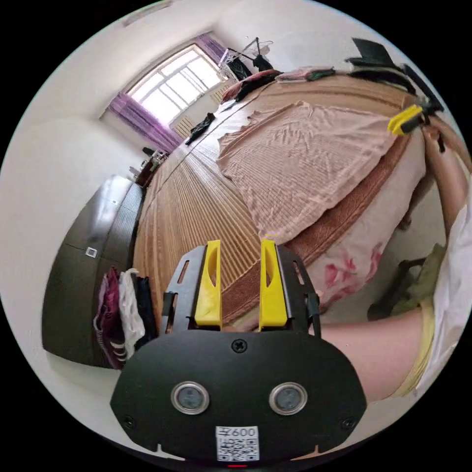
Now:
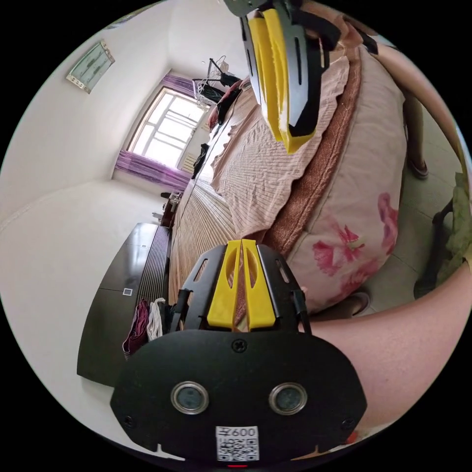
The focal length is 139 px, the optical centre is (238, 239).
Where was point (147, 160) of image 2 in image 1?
[142, 109]
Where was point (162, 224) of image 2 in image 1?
[136, 181]
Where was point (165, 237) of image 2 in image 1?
[137, 196]
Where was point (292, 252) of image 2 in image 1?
[310, 265]
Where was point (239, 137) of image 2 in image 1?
[264, 127]
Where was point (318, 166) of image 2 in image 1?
[348, 206]
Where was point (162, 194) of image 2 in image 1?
[144, 149]
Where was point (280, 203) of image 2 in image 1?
[308, 222]
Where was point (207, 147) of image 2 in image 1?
[213, 118]
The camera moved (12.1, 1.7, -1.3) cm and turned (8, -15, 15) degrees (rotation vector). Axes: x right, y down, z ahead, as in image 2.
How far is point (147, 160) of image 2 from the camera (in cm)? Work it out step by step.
Match in image 1: (142, 109)
Lens distortion: too large to triangulate
Estimated depth ≈ 347.4 cm
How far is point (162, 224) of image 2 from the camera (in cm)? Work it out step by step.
Match in image 1: (136, 181)
Lens distortion: too large to triangulate
Estimated depth ≈ 262.0 cm
